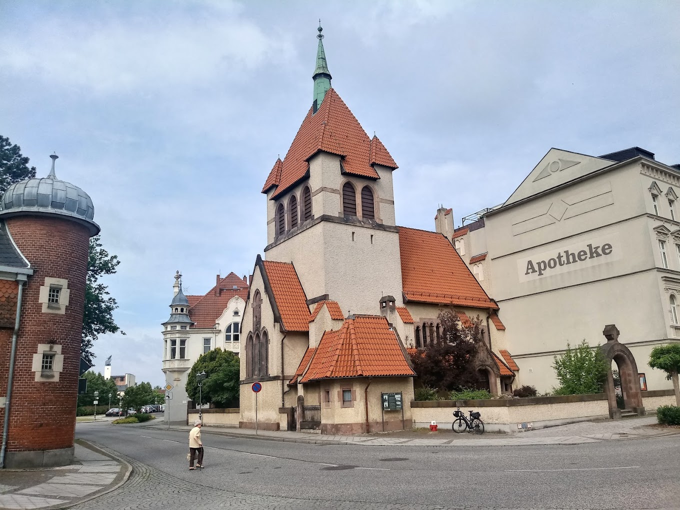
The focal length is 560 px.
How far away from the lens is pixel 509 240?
38219mm

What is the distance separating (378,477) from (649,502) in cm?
567

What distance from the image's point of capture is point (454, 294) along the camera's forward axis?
35.5 meters

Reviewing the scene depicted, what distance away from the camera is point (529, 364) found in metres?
35.6

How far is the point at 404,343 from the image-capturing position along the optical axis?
97.0 feet

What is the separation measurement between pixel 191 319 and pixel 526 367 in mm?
36338

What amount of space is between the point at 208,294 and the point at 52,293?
147 feet

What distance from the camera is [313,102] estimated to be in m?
38.8

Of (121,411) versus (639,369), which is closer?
(639,369)

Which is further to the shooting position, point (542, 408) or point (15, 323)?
point (542, 408)

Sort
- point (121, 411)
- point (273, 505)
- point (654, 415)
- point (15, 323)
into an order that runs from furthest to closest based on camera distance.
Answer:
point (121, 411) > point (654, 415) > point (15, 323) > point (273, 505)

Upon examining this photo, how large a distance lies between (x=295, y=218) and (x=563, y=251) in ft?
54.9

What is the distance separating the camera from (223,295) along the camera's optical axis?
62625 millimetres

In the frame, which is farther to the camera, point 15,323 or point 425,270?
point 425,270

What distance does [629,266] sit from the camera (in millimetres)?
30797

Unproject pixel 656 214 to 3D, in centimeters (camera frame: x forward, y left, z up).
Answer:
(3130, -1782, 229)

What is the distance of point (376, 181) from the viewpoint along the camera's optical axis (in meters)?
34.4

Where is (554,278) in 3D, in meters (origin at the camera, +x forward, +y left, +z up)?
(34.81, -13.44, -1.46)

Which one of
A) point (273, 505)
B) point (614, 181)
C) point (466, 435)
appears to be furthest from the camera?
point (614, 181)

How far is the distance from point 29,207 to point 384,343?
1649cm

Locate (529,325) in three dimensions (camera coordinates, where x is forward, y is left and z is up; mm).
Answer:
(35719, -12185, -4543)

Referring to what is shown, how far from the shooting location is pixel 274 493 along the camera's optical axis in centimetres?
1103

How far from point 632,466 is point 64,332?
16865mm
